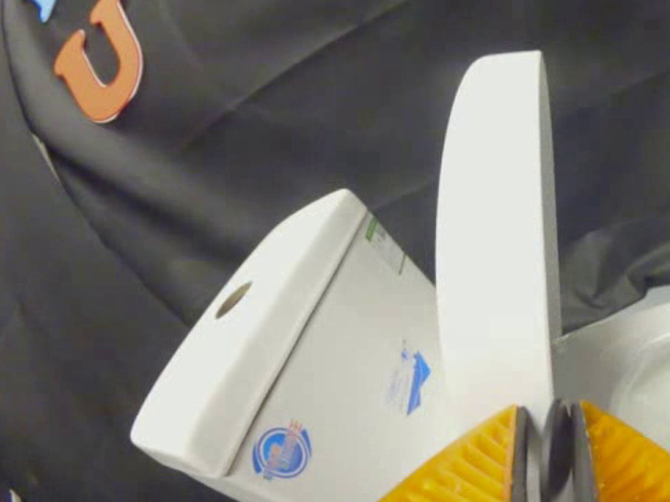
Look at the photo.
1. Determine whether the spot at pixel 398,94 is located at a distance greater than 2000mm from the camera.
no
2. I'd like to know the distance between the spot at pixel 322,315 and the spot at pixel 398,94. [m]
roughly 0.555m
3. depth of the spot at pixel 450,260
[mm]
roughly 144mm
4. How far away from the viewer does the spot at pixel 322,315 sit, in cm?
roughly 39.3cm
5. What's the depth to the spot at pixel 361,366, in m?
roughly 0.398m
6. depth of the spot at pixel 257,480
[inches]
roughly 10.6in
